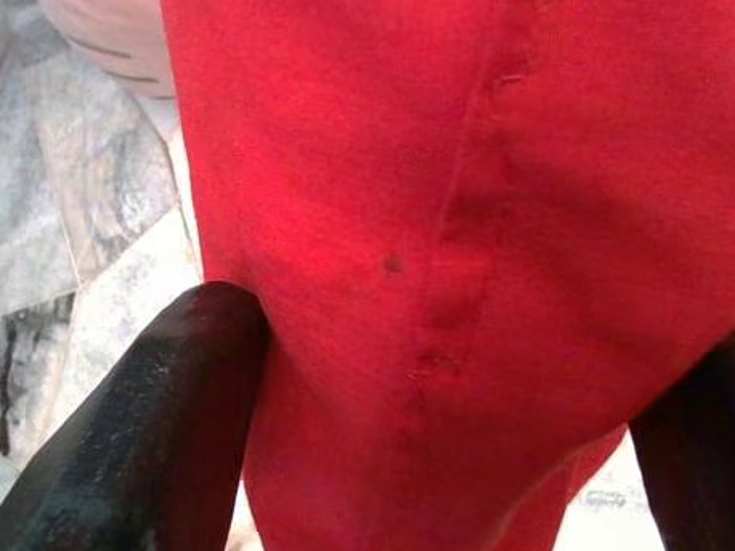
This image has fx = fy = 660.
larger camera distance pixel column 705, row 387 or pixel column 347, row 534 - pixel column 347, row 534
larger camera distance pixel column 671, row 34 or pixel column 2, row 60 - pixel column 2, row 60
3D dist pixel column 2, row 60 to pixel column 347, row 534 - 85.5 cm
